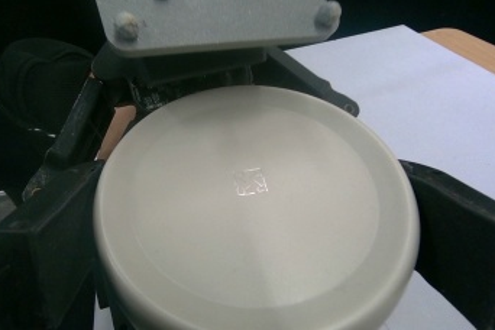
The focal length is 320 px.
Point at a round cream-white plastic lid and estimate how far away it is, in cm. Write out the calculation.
Position in the image: (258, 217)
Edges: (96, 208), (416, 208)
Size in the image = 416 - 96 = 320 px
Actual size ~ 7.5 cm
Depth = focal length * actual size / size in the image = 320 * 7.5 / 320 = 7.5 cm
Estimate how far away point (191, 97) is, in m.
0.097
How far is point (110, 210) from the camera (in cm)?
7.4
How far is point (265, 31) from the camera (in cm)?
8.2
